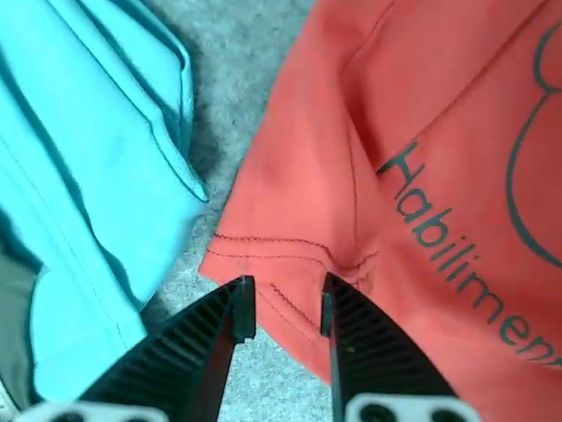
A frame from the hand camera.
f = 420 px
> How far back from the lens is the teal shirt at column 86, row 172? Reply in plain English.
Roughly 0.146 m from the viewpoint.
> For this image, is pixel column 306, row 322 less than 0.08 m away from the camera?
no
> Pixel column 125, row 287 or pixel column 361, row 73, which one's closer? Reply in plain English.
Looks like pixel column 361, row 73.
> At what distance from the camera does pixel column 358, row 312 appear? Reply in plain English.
Somewhere near 0.110 m.
